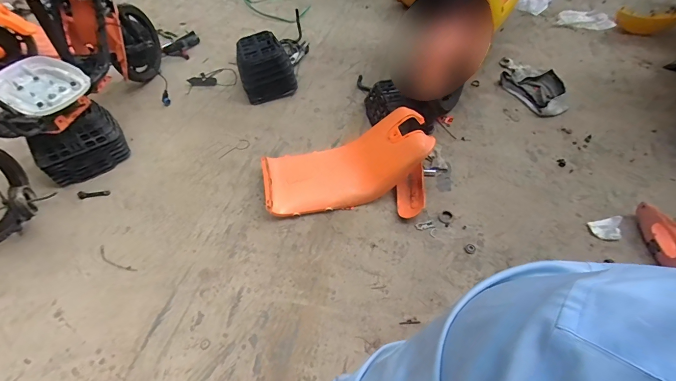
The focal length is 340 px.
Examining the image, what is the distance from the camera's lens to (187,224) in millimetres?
1283

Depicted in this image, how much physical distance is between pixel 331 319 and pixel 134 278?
2.292ft

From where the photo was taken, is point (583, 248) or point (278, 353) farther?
point (583, 248)

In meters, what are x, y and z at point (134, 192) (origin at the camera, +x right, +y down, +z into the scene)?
(-0.838, 0.009, 1.385)

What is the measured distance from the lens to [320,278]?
1121 mm

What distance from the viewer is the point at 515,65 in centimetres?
182.3

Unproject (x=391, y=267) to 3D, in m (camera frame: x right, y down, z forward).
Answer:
(0.178, 0.258, 1.122)

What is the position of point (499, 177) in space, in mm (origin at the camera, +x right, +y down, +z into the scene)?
(649, -50, 1352)

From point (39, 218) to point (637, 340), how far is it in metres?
1.76

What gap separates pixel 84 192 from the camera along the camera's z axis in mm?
1385

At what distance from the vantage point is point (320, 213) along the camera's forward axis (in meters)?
1.27

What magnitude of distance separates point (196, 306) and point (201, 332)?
0.09m

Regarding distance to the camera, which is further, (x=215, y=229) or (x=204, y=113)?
(x=204, y=113)

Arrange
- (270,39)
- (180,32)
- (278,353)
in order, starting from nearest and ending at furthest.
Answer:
(278,353), (270,39), (180,32)

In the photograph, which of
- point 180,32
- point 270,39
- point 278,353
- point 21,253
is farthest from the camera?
point 180,32

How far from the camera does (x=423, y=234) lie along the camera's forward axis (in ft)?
3.95

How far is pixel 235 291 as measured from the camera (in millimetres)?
1122

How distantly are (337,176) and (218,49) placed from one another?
126.9 centimetres

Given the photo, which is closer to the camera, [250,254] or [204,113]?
[250,254]

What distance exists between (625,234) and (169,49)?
2.38 m

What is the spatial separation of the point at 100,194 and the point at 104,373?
720 mm

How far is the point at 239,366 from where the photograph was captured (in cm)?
97.1

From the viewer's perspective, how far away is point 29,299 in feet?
3.73
